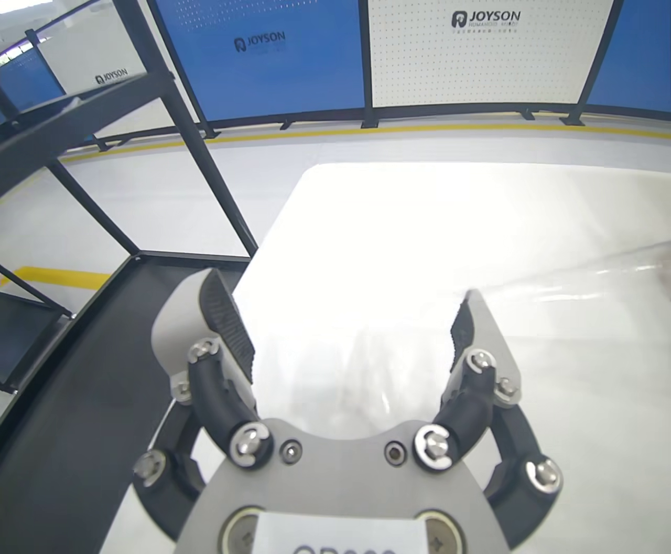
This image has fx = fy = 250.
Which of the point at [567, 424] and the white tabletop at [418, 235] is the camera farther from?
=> The white tabletop at [418, 235]
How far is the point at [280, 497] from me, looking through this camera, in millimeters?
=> 51 millimeters
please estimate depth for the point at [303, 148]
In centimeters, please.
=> 186.7 centimeters
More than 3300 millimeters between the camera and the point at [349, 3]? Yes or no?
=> No
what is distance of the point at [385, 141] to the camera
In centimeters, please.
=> 178.0 centimeters
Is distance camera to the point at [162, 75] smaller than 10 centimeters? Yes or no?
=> No
